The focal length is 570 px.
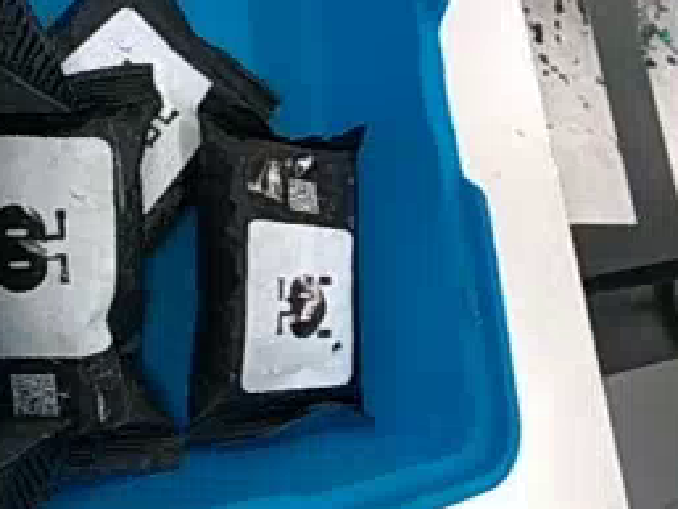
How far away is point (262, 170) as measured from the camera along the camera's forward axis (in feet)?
0.728

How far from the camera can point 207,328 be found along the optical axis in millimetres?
222

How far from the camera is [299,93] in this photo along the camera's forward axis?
0.291 meters

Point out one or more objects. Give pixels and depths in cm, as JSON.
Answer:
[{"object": "white label", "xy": [17, 251], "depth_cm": 15.7}]

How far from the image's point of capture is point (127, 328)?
0.178 m

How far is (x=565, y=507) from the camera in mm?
354

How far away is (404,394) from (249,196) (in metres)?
0.108

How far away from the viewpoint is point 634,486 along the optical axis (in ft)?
5.576

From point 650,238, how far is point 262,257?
2142mm

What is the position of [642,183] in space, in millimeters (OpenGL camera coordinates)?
(1048, 247, -2121)

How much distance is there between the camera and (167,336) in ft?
0.758

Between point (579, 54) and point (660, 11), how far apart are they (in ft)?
2.466

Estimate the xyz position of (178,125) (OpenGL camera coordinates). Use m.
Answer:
(-0.064, 0.051, -0.223)

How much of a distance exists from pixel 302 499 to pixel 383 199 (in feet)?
0.453

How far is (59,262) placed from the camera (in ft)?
0.528

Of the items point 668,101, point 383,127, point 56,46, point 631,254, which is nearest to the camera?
point 56,46

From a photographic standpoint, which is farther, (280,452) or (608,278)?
(608,278)

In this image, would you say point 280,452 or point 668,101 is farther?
point 668,101
